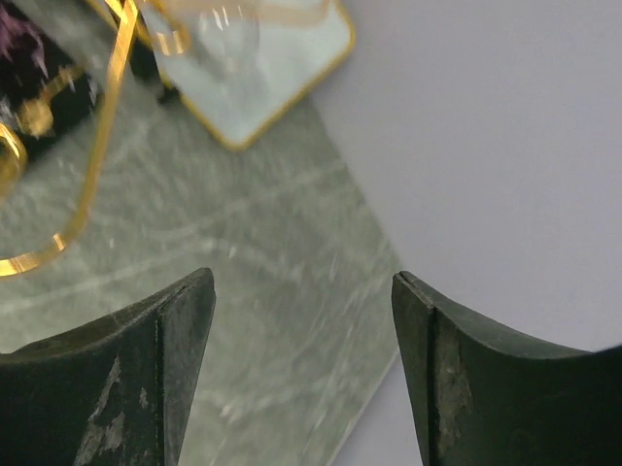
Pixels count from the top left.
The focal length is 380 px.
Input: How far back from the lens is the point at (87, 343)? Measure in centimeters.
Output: approx. 7.2 centimeters
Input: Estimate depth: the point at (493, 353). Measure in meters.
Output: approx. 0.069 meters
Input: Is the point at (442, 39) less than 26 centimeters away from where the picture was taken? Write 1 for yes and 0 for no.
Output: 0
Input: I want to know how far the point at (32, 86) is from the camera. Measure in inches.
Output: approx. 13.7 inches
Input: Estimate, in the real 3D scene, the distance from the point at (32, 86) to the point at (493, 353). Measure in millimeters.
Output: approx. 435 millimeters
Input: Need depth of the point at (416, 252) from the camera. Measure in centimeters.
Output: approx. 66.5 centimeters
